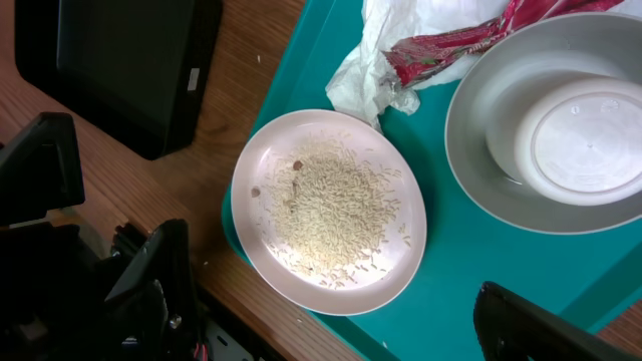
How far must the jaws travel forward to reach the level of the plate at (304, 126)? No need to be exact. 21 cm
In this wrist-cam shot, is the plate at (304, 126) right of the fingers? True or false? false
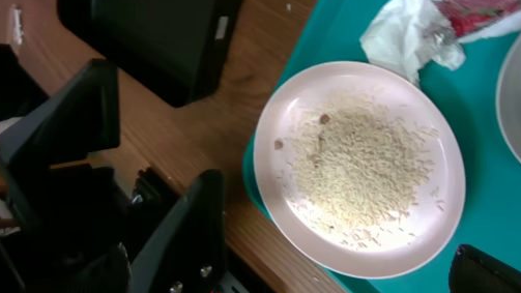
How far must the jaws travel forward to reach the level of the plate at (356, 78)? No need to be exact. 20 cm
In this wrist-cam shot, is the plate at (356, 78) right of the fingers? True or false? true
